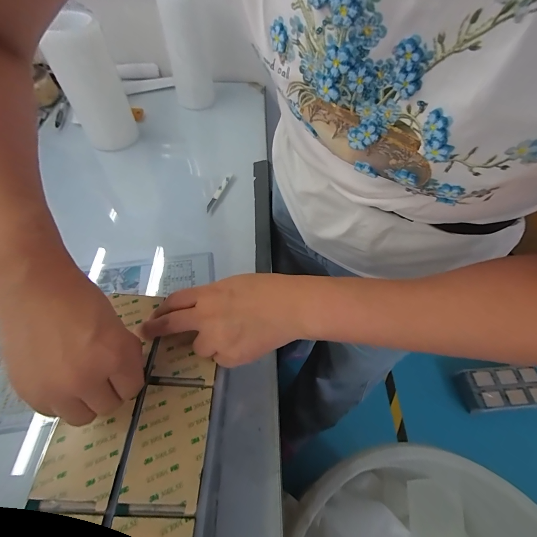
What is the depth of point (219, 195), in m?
0.52
